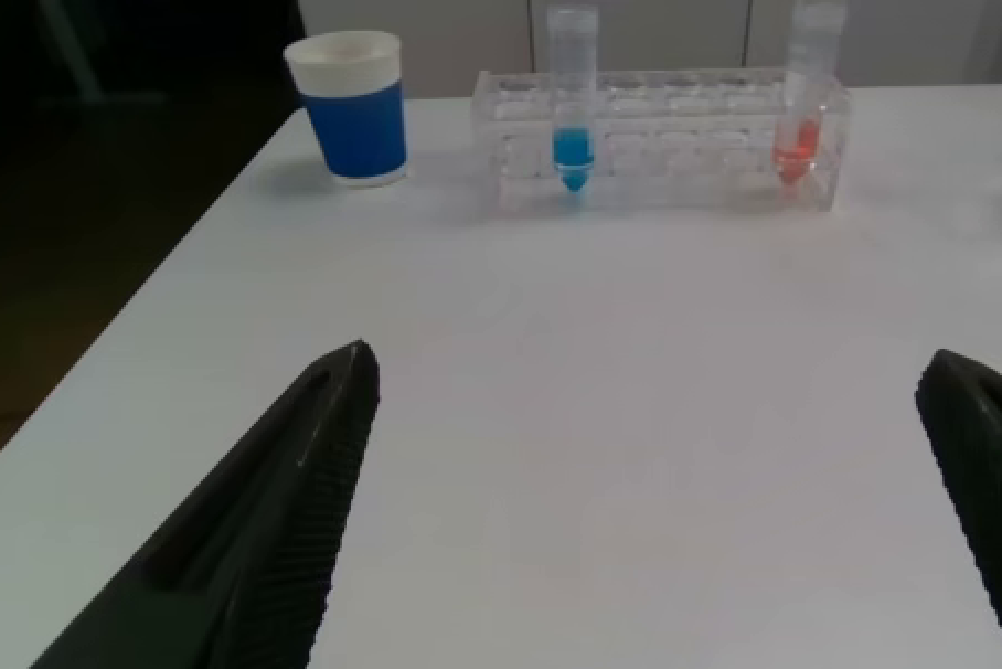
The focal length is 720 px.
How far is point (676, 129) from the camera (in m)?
0.455
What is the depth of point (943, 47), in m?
1.086
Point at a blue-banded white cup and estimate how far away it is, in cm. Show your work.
Location: (345, 65)
Edge pixels: (308, 111), (401, 106)
Span in pixels = sqrt((401 - 308)^2 + (111 - 106)^2) = 93 px
Physical span ≈ 6.3 cm
Distance from the camera = focal length * physical span / span in pixels = 720 * 6.3 / 93 = 48.8 cm
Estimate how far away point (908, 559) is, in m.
0.268
